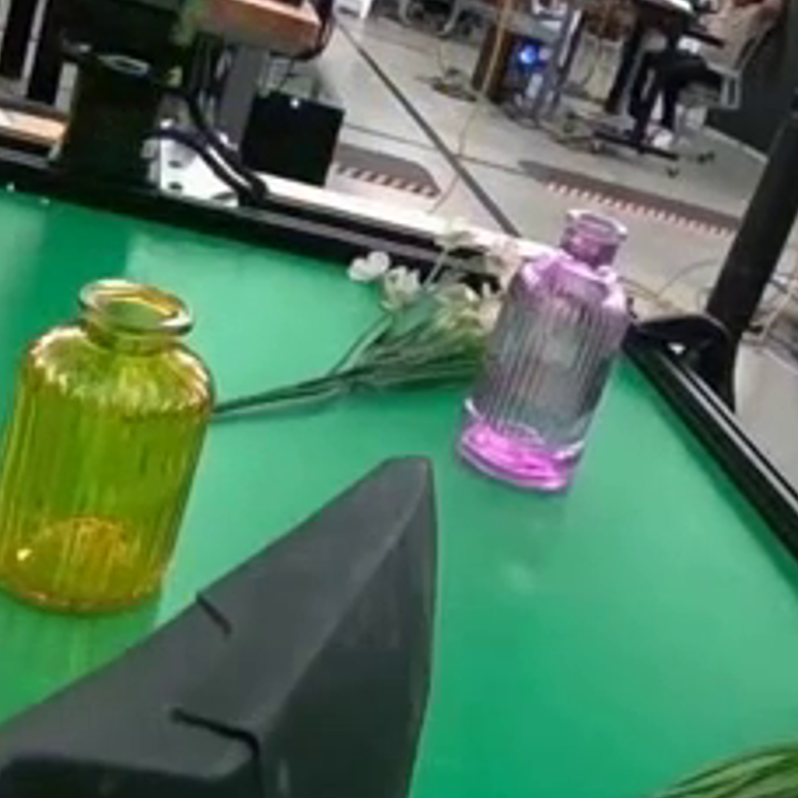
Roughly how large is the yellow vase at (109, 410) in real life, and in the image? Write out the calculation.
Real size ≈ 10.3 cm
Edge pixels: (60, 611), (140, 288)
Size in the image = √((140 − 60)² + (611 − 288)²) = 333 px
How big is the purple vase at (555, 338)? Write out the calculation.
Real size ≈ 13.6 cm
Edge pixels: (506, 482), (598, 214)
Size in the image = √((598 − 506)² + (482 − 214)²) = 283 px
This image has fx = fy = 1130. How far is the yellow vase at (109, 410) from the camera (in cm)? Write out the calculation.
Depth = focal length × real size / size in the image = 1130 × 10.3 / 333 = 35.0 cm
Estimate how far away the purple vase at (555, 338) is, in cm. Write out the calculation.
Depth = focal length × real size / size in the image = 1130 × 13.6 / 283 = 54.3 cm
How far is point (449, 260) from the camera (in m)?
0.816
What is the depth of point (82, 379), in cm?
34.4
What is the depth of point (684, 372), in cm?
74.9
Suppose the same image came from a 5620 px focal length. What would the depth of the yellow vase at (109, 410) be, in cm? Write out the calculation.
Depth = focal length × real size / size in the image = 5620 × 10.3 / 333 = 173.8 cm
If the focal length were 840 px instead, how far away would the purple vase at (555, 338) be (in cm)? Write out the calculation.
Depth = focal length × real size / size in the image = 840 × 13.6 / 283 = 40.4 cm
